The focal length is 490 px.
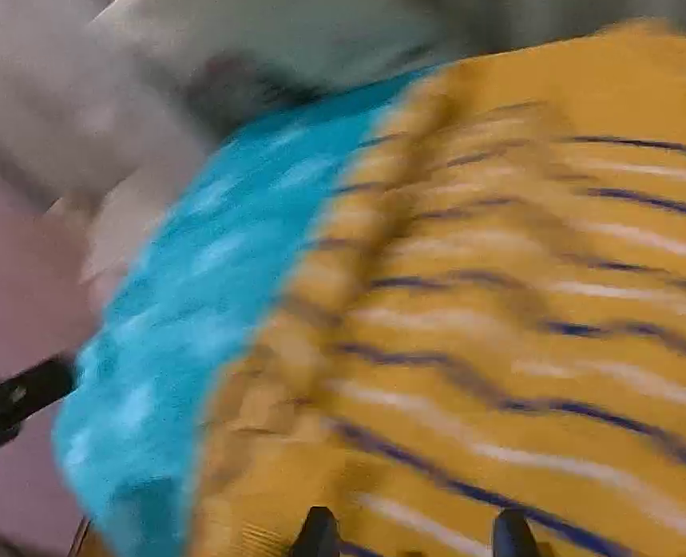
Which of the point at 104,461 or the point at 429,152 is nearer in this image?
the point at 429,152

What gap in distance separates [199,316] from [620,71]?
0.372m

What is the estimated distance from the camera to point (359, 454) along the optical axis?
0.570 ft

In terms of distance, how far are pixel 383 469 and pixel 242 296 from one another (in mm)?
237

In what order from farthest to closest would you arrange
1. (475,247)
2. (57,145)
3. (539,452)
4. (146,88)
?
(57,145) → (146,88) → (475,247) → (539,452)

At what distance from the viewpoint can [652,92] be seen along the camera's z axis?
0.249 meters

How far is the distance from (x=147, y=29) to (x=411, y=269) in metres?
0.435

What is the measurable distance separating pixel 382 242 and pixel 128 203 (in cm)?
120.2

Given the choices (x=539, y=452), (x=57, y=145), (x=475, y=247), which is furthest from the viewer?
(x=57, y=145)

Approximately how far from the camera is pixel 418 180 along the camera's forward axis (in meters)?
0.299

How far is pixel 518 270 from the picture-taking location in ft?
0.647

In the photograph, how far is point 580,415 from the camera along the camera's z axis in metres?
0.151

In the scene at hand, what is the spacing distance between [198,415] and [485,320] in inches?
8.67

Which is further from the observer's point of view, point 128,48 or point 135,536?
point 128,48

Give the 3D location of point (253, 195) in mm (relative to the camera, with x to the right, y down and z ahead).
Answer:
(-89, -85, 481)

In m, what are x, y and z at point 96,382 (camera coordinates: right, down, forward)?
(-0.267, 0.096, 0.472)

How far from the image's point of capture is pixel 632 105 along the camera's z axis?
249 millimetres

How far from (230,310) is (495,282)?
23.6 cm

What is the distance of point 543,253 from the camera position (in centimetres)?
20.1

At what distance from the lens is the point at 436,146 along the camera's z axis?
31.4 centimetres

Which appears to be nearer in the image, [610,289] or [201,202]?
[610,289]

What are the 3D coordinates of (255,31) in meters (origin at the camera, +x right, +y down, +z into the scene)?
(-0.087, -0.234, 0.414)

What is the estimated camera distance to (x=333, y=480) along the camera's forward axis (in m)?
0.169
